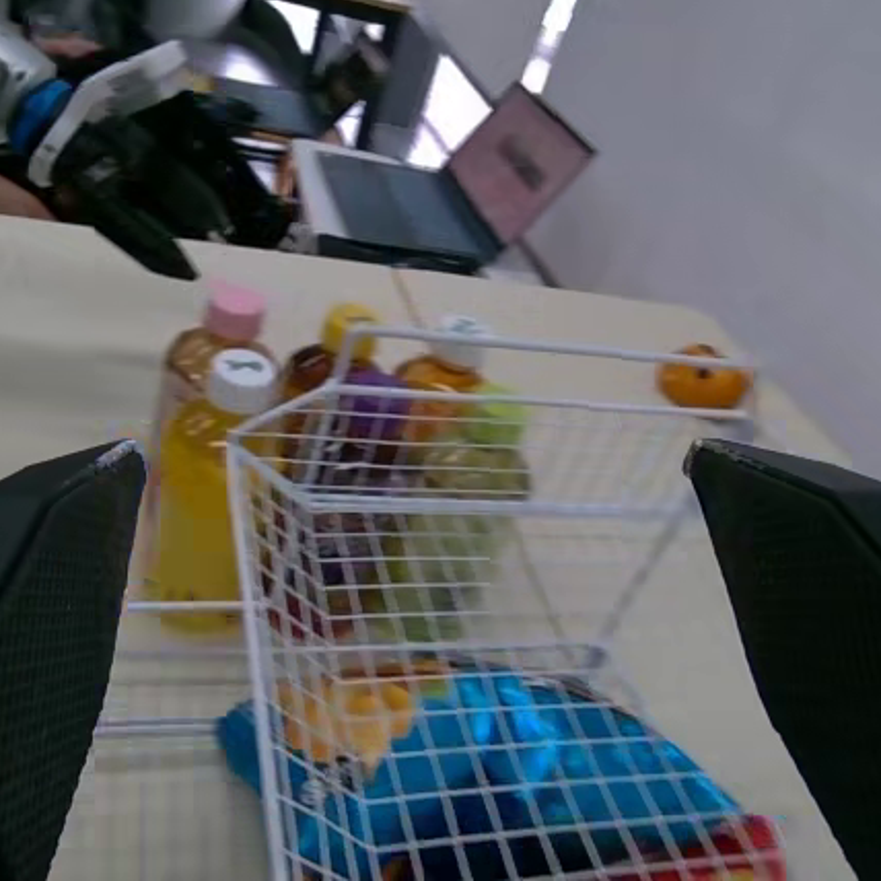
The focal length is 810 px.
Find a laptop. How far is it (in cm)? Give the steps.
Pixel: (470, 206)
Opposite edges: (346, 228), (587, 144)
Span in the image = sqrt((587 - 346)^2 + (228 - 144)^2) = 255 px
Actual span ≈ 36.0 cm
Depth = focal length * actual span / span in the image = 810 * 36.0 / 255 = 114.4 cm
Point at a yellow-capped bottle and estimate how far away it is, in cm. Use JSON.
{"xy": [178, 571], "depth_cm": 41.4}
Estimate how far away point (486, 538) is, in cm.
43.8
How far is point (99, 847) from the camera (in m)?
0.340
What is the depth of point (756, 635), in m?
0.089
